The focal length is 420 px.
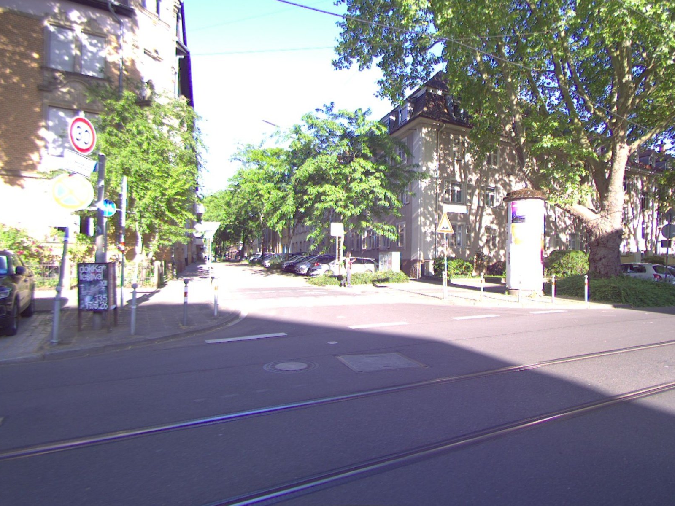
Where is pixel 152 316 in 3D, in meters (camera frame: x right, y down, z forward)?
(-4.18, 1.38, 9.68)

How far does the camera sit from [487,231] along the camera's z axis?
2999cm

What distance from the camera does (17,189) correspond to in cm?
1787

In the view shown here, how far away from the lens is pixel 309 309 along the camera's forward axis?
11.2 m

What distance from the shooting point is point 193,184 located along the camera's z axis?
59.3 feet

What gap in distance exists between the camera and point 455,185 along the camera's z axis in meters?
28.8

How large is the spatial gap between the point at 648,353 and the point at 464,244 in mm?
22960

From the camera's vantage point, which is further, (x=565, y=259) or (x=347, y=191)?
(x=565, y=259)

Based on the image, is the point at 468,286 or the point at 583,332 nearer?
the point at 583,332

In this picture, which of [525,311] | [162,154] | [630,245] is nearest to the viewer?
[525,311]

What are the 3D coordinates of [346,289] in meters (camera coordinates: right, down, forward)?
(0.37, 1.36, 15.89)

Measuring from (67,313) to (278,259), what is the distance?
30.0 m

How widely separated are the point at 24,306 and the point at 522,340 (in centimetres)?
1106

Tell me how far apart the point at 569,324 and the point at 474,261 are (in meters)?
18.5

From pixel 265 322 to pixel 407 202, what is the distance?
21.1 metres

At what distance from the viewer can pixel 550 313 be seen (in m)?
10.8

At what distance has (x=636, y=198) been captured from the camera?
39500 mm

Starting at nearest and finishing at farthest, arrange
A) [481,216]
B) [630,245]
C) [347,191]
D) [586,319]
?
[586,319] < [347,191] < [481,216] < [630,245]

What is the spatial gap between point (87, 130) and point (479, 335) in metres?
8.05

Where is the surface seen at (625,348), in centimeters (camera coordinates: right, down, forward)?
(492, 157, 678)

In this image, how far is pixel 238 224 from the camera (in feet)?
242

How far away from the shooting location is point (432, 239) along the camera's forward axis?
90.6 ft

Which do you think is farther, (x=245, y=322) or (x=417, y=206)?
(x=417, y=206)
